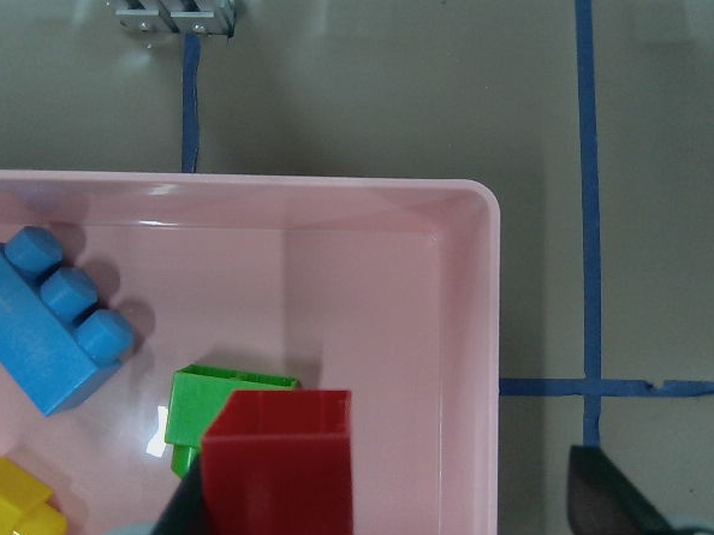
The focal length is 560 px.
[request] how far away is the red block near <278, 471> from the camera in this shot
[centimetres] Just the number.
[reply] 12.1
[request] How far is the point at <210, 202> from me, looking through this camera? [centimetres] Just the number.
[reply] 27.2
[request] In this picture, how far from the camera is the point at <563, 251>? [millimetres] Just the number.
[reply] 333
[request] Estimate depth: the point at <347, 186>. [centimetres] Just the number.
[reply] 23.5
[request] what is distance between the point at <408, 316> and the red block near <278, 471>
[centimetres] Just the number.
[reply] 21.4
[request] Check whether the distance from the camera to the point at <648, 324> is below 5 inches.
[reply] nope
